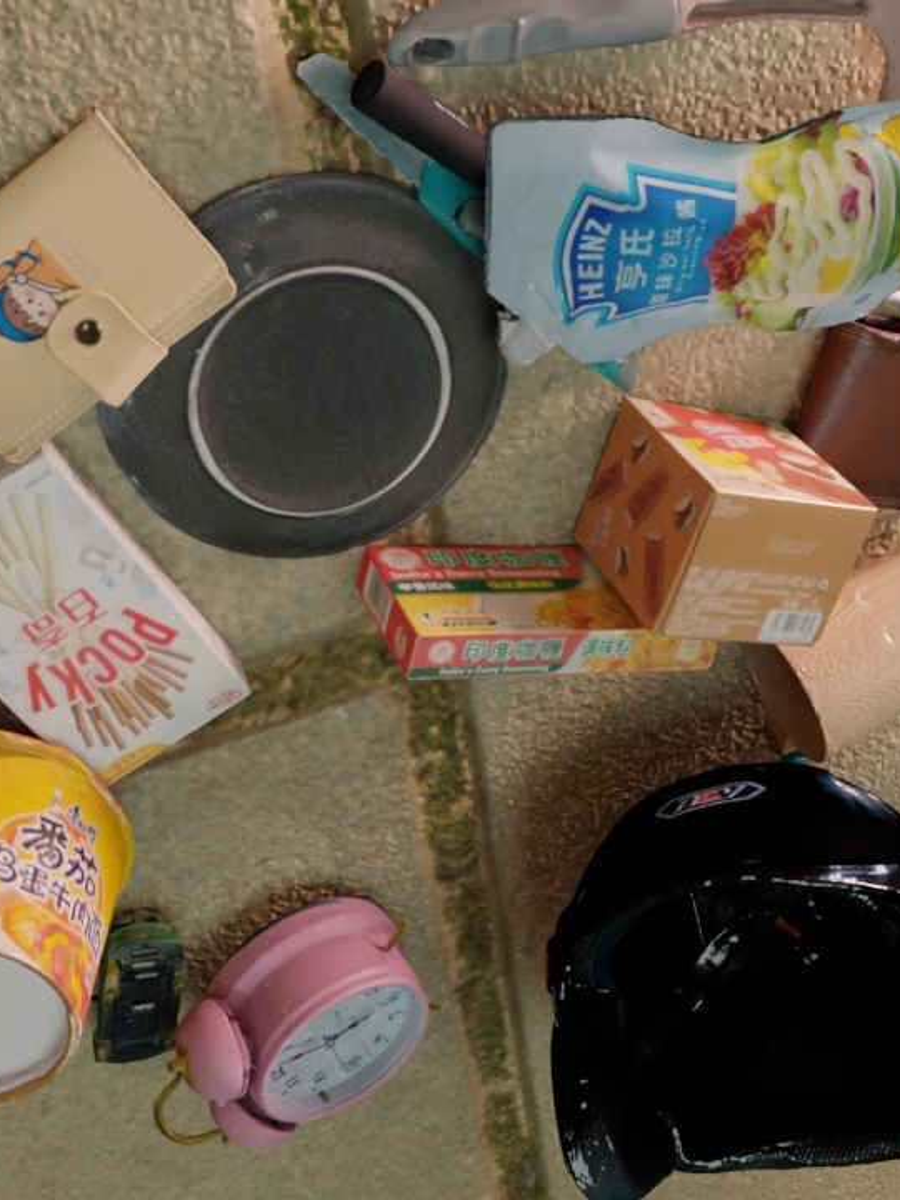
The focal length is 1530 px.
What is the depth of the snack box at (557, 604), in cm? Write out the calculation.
Endpoints: (385, 642), (716, 642)
True size ≈ 15.5 cm
Apparent size = 716 − 385 = 331 px
Depth = focal length × true size / apparent size = 1530 × 15.5 / 331 = 71.6 cm
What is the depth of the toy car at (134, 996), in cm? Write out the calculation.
Endpoints: (151, 910), (122, 1064)
True size ≈ 8.0 cm
Apparent size = √((151 − 122)² + (1064 − 910)²) = 157 px
Depth = focal length × true size / apparent size = 1530 × 8.0 / 157 = 78.0 cm
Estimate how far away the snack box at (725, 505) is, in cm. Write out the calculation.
Endpoints: (595, 470), (855, 566)
True size ≈ 13.0 cm
Apparent size = √((855 − 595)² + (566 − 470)²) = 277 px
Depth = focal length × true size / apparent size = 1530 × 13.0 / 277 = 71.8 cm
